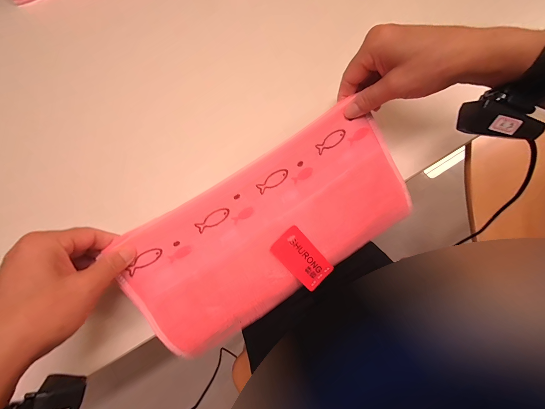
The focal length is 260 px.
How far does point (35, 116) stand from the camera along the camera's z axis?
564 millimetres

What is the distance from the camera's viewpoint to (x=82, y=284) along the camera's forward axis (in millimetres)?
216

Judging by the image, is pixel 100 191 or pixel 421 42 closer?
pixel 421 42

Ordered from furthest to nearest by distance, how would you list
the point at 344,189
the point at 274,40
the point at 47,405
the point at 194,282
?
1. the point at 274,40
2. the point at 344,189
3. the point at 194,282
4. the point at 47,405

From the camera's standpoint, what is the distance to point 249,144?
31.53 inches

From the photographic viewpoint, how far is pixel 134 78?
0.677m

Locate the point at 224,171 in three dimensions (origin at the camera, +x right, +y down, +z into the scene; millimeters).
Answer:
(-147, -100, 787)

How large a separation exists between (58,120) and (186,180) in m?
0.314

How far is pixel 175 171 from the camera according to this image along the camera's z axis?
740 millimetres

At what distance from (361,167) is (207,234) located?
19.6 cm

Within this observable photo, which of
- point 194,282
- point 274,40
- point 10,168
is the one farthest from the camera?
point 274,40

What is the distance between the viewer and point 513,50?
214 millimetres

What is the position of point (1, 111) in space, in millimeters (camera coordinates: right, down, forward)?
(-562, -194, 533)

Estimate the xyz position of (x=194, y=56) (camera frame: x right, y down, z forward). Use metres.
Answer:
(-0.212, -0.403, 0.702)

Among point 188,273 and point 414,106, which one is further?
point 414,106

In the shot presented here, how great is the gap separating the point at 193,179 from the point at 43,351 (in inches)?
23.80

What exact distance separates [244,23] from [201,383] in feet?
2.870

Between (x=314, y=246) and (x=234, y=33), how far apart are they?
25.58 inches

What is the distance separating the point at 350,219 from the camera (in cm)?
30.9

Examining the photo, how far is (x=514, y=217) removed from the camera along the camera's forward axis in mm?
703

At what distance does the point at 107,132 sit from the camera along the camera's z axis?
0.648m

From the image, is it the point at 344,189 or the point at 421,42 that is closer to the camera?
the point at 421,42

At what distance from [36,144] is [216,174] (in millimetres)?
411
